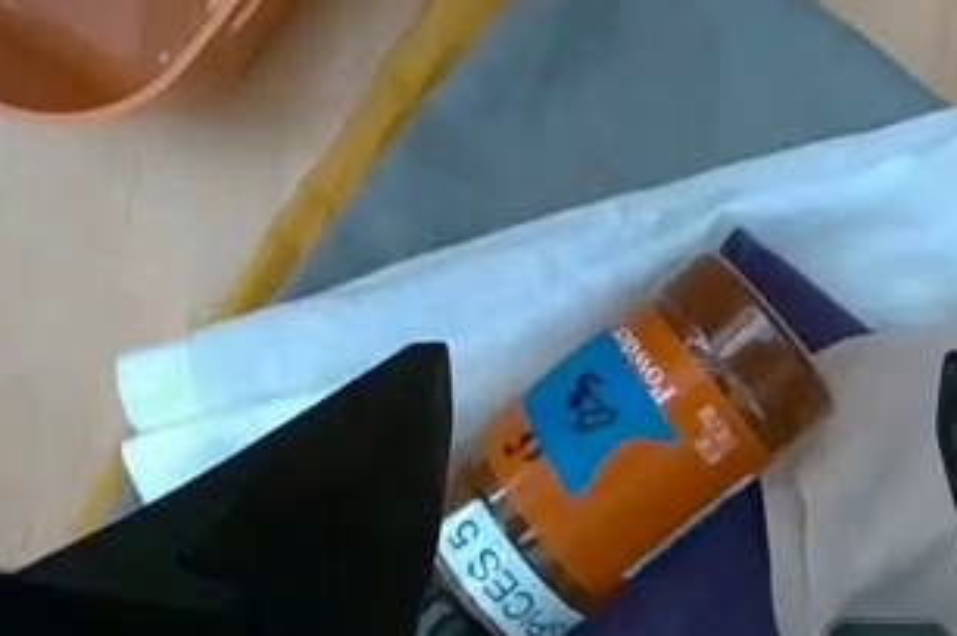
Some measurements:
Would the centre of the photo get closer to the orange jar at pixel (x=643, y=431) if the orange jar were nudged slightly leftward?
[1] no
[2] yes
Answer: 2
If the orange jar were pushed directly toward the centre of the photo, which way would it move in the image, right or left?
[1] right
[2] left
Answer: 2
